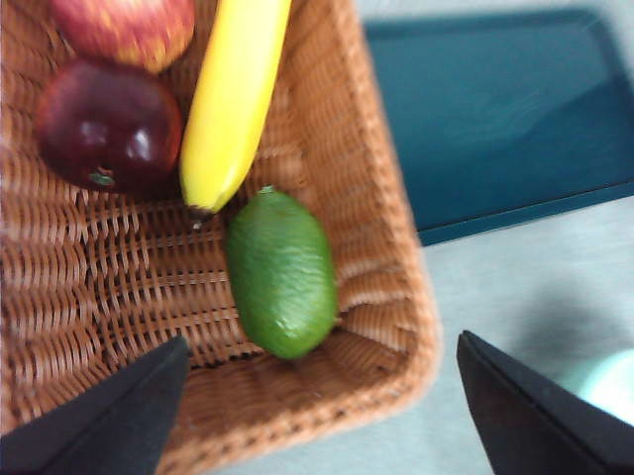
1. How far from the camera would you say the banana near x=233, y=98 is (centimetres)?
About 22.7 centimetres from the camera.
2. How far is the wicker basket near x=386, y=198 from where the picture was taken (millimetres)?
The depth is 226 millimetres.
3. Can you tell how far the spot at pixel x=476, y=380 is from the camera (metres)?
It's roughly 0.108 metres from the lens.
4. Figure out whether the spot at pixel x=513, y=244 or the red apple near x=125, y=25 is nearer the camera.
The red apple near x=125, y=25, by the look of it.
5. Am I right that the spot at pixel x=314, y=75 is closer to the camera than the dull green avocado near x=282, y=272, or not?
no
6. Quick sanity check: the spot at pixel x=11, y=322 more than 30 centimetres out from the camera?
no
